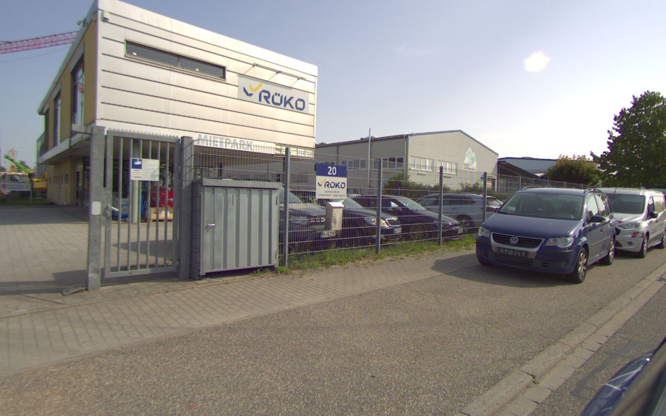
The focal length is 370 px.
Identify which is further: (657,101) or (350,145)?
(350,145)

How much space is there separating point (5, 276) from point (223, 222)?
133 inches

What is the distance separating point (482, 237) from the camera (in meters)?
7.35

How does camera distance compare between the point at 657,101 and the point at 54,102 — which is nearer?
the point at 657,101

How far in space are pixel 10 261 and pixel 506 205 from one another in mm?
9745

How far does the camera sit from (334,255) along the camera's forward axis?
7.60 m

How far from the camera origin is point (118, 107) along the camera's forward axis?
1316 centimetres

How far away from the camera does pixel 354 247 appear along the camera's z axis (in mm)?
8520

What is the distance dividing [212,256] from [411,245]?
5.42 metres

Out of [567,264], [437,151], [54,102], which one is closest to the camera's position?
[567,264]

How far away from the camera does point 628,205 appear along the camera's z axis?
11.6m

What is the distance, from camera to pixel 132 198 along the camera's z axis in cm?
515

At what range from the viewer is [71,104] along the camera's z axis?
57.3 ft

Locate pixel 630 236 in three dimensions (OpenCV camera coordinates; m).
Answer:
(7.36, 0.68, 9.60)

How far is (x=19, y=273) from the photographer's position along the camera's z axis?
567 cm

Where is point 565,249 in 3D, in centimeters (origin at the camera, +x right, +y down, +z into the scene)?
(393, 67, 654)

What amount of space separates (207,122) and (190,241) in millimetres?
11059

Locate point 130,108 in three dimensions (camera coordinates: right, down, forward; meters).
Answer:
(-7.51, -3.55, 13.44)

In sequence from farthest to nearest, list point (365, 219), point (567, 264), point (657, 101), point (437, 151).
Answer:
point (437, 151), point (657, 101), point (365, 219), point (567, 264)

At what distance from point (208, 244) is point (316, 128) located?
1476 cm

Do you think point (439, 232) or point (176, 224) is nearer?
point (176, 224)

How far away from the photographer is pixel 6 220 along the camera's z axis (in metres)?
14.0

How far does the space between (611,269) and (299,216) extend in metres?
6.41
